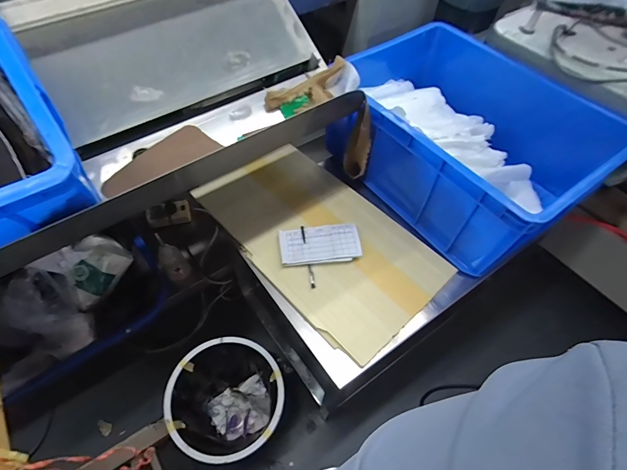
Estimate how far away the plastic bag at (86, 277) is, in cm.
70.9
